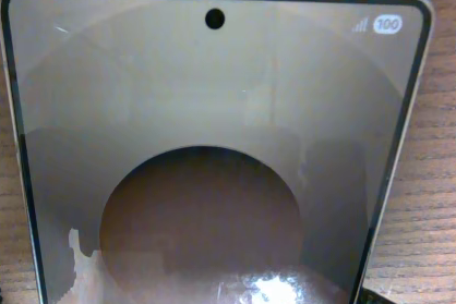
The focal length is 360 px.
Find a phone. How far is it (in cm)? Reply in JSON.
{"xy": [213, 100], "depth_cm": 7.1}
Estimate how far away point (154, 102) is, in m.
0.07
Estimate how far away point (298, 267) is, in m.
0.09
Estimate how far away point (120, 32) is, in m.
0.07
